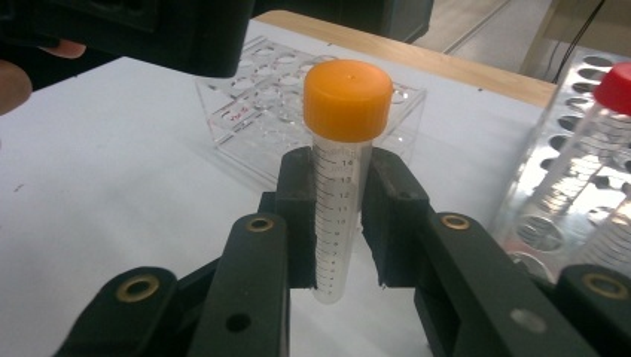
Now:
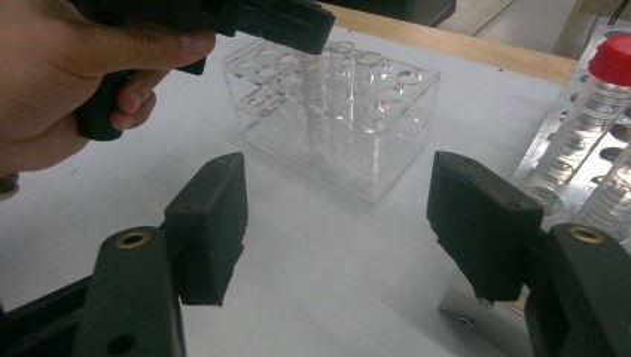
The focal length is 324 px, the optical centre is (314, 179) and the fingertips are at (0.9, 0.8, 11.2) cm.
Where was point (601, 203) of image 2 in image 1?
[608, 240]
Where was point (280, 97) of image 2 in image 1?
[256, 111]
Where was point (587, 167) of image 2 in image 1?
[585, 198]
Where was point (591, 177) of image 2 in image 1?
[589, 209]
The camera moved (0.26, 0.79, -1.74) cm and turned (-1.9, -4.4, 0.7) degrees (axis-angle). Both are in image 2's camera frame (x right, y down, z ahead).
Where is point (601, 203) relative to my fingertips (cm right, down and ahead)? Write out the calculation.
In image 1: (608, 240)
Lens distortion: small
Corrected for the turn = (608, 240) rotated by (1.9, 4.4, -0.7) degrees = (656, 229)
Parallax in x = 656 - 601 = 55 px
Pixels from centre = 656 - 314 = 342 px
Depth = (focal length × move right - pixels from centre × move ahead) / parallax = (324 × 0.26 - 342 × (-1.74)) / 55 = (84.24 - (-595.08)) / 55 = 679.32 / 55 = 12.4 cm
Right of the camera = (x - centre x) × depth / focal length = (601 - 314) × 12.4 / 324 = 11.0 cm
Down from the camera = (y - centre y) × depth / focal length = (203 - 179) × 12.4 / 324 = 0.9 cm
Offset = (right, down, depth) - fingertips = (11.0, 0.9, 12.4) - (0.9, 0.8, 11.2) = (10.1, 0.1, 1.2) cm
Is that point where the fingertips would close? no
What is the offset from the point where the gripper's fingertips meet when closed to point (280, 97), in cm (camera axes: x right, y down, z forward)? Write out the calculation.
In image 1: (256, 111)
Lens distortion: small
Corrected for the turn = (256, 111) rotated by (1.9, 4.4, -0.7) degrees = (280, 101)
Parallax in y = 101 - 97 = 4 px, too small to triangulate
Depth ≈ 26.2 cm
Right of the camera = (x - centre x) × depth / focal length = (280 - 314) × 26.2 / 324 = -2.7 cm
Down from the camera = (y - centre y) × depth / focal length = (97 - 179) × 26.2 / 324 = -6.6 cm
Offset = (right, down, depth) - fingertips = (-2.7, -6.6, 26.2) - (0.9, 0.8, 11.2) = (-3.6, -7.4, 15.0) cm
Is that point where the fingertips would close? no
